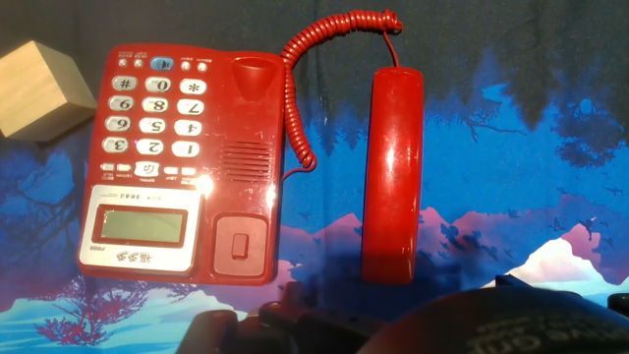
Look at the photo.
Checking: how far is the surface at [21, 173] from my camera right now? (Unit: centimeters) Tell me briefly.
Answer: The distance from the camera to the surface at [21, 173] is 42.8 centimeters.
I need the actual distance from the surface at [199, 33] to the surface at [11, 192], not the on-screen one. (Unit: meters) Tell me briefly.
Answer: The Euclidean distance from the surface at [199, 33] to the surface at [11, 192] measures 0.236 meters.
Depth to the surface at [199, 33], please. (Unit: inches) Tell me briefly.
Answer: The surface at [199, 33] is at a depth of 16.7 inches.
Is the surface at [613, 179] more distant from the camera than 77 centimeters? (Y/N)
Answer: N
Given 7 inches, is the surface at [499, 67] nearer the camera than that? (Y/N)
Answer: N
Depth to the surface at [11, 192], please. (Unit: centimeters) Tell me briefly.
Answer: From the viewpoint of this photo, the surface at [11, 192] is 42.8 centimeters away.
